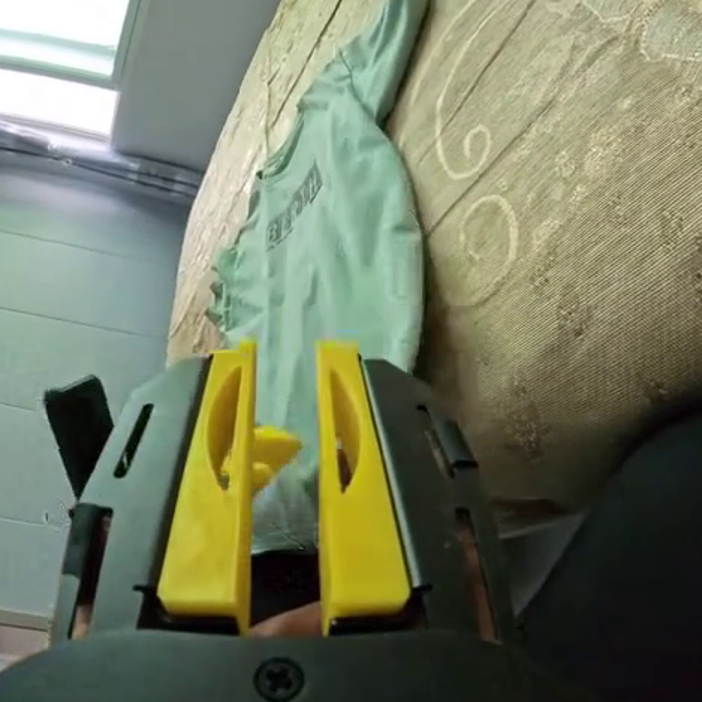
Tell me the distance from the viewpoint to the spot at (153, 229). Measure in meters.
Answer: 2.496 meters
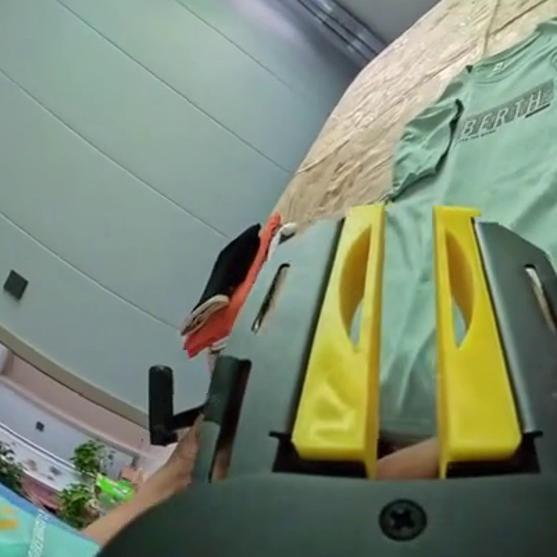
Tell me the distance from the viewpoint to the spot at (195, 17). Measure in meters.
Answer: 2.165 meters
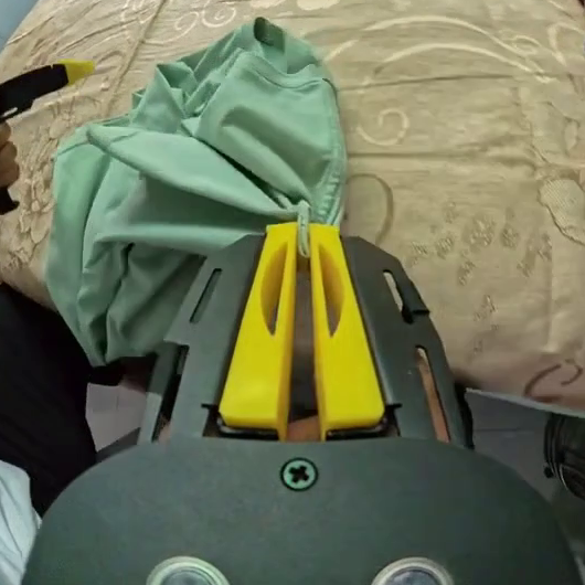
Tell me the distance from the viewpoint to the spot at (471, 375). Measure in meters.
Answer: 0.224 meters
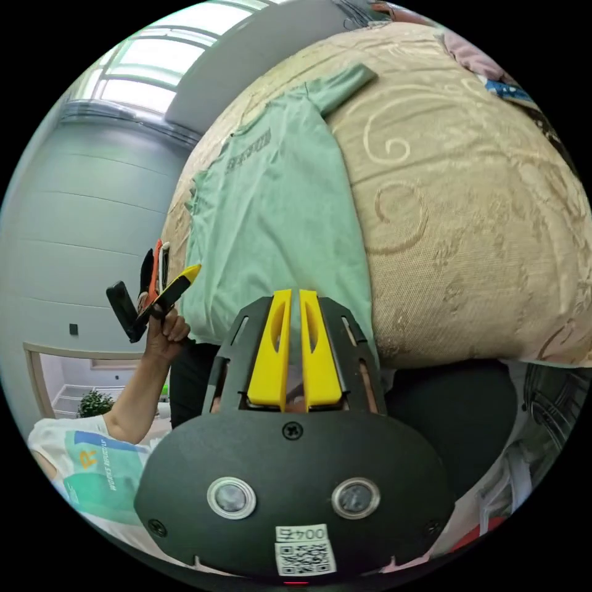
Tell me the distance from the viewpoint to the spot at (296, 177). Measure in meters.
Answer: 0.217 meters
